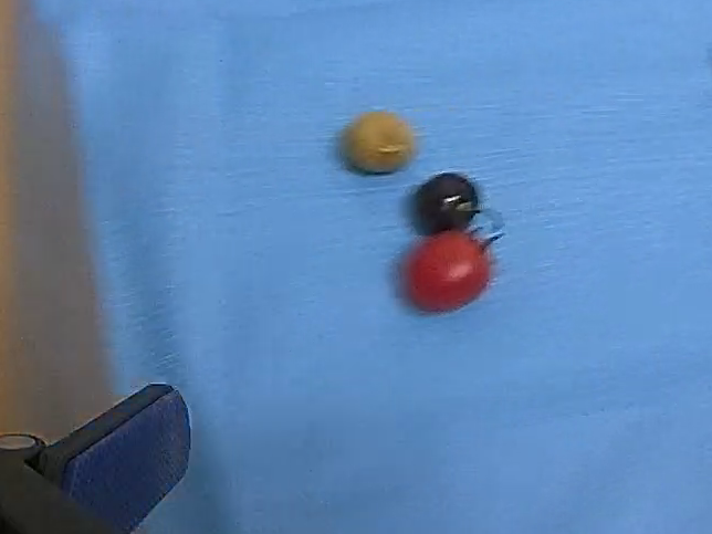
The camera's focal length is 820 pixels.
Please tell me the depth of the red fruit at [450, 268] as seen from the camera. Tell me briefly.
The range from the camera to the red fruit at [450, 268] is 30.7cm.
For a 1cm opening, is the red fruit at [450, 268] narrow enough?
nope
